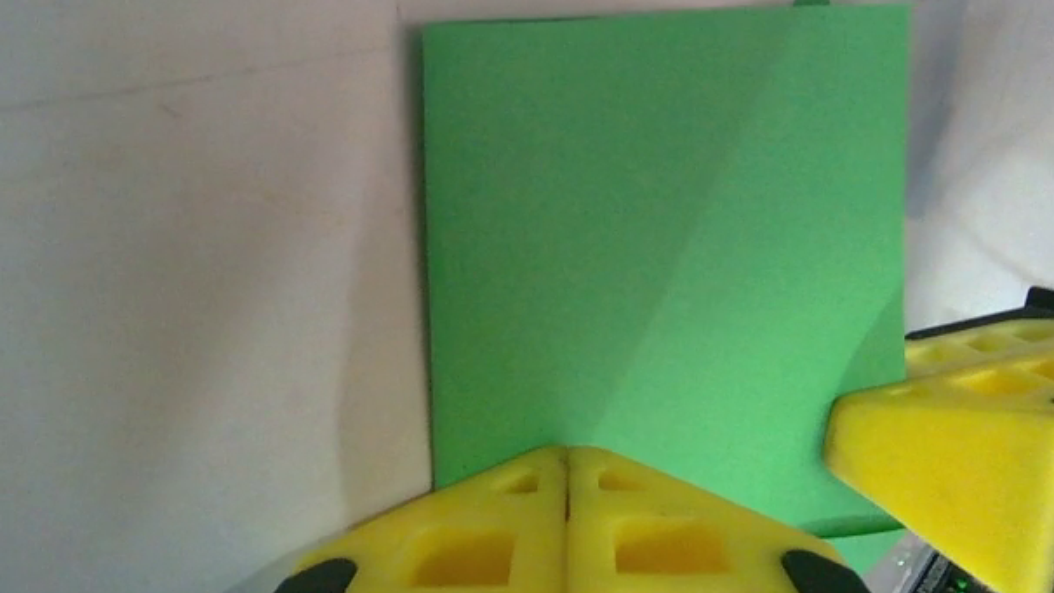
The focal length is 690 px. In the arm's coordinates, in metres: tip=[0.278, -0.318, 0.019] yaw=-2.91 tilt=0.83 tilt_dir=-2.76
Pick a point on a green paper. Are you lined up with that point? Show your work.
Green paper: at (667, 190)
Going straight down, the gripper lands at: (555, 474)
Gap right in the image ≈ 0.015 m
Gap up in the image ≈ 0.040 m
Image right, in the arm's axes = (cos(yaw), sin(yaw)) = (cos(-2.91), sin(-2.91)) = (-0.973, -0.230)
Image up, in the arm's axes = (-sin(yaw), cos(yaw)) = (0.230, -0.973)
Move = gap right × image right + gap up × image up = 0.015 × (-0.973, -0.230) + 0.040 × (0.230, -0.973) = (-0.005, -0.042) m
Goal = tip + move = (0.278, -0.318) + (-0.005, -0.042) = (0.273, -0.360) m
Length of the move = √((-0.005)² + (-0.042)²) = 0.042 m
Lined up (within 0.02 m)? 0.042 ≥ 0.02, so no
